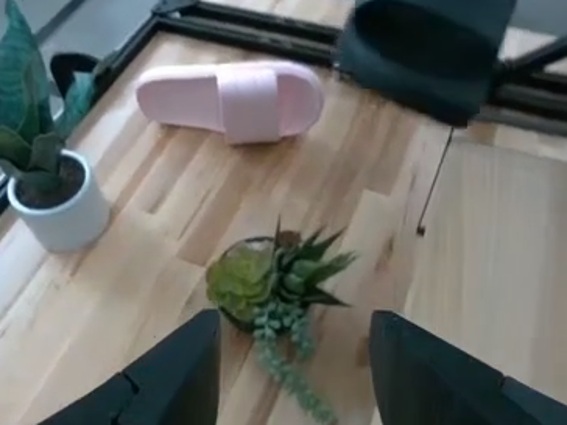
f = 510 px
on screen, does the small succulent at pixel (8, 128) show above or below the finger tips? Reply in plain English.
In the frame, the small succulent at pixel (8, 128) is above the finger tips.
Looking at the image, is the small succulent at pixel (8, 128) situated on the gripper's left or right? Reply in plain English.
To center on the small succulent at pixel (8, 128), the arm must translate left.
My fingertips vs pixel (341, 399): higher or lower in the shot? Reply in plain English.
The fingertips are higher in the shot.
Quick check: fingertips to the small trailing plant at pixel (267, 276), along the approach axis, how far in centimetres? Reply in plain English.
The gripper's remaining advance to be level with the small trailing plant at pixel (267, 276) is 34 centimeters.
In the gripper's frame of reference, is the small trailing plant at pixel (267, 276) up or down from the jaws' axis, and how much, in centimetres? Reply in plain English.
The up/down offset of the small trailing plant at pixel (267, 276) from the tool axis, in the gripper's own frame, is 13 centimeters down.
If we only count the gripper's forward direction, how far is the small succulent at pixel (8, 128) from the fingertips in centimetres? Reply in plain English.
Projected onto the approach axis, the distance from the fingertips to the small succulent at pixel (8, 128) comes to 35 centimeters.
